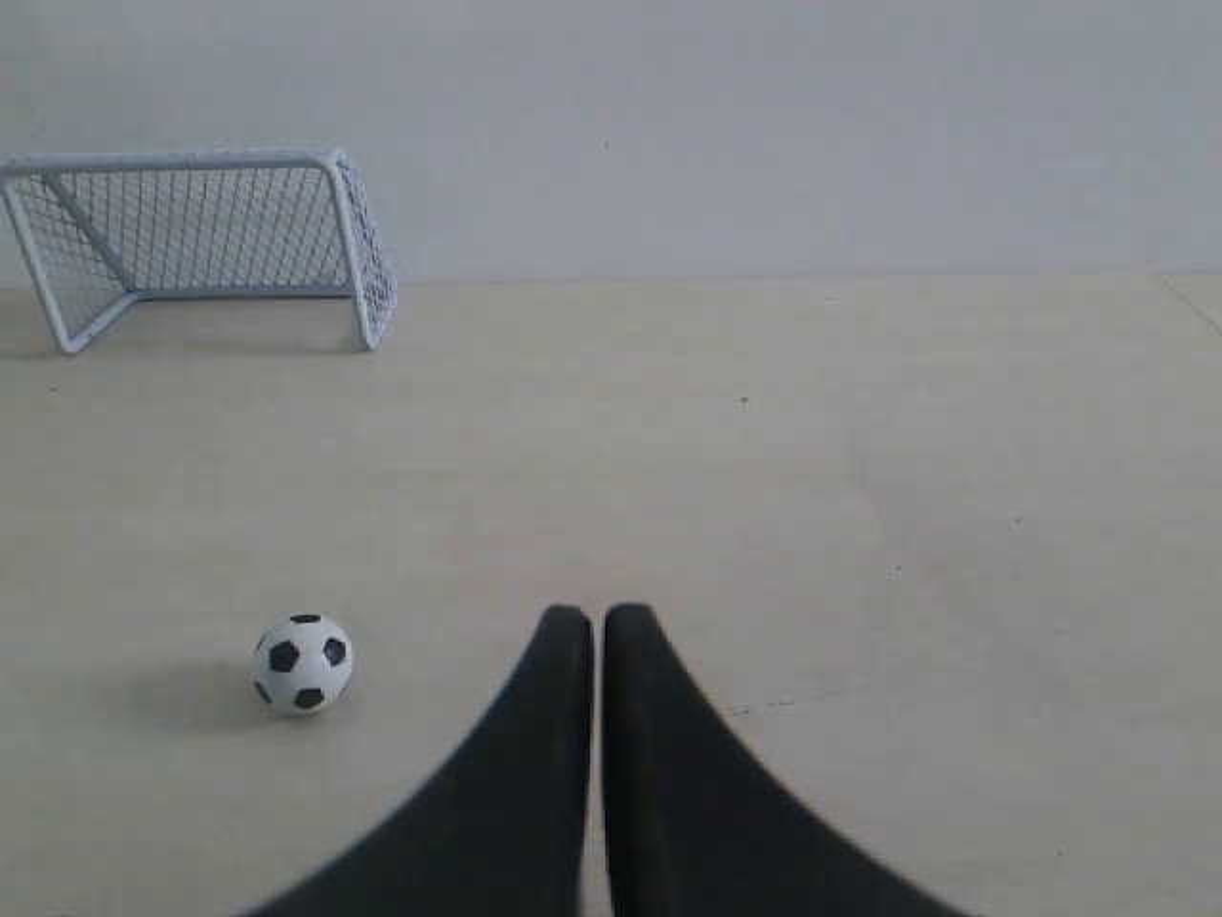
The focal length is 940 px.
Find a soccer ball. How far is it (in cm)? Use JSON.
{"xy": [302, 658], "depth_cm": 33.8}
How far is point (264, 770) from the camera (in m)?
0.335
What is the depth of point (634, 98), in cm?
61.4
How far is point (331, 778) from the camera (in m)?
0.332
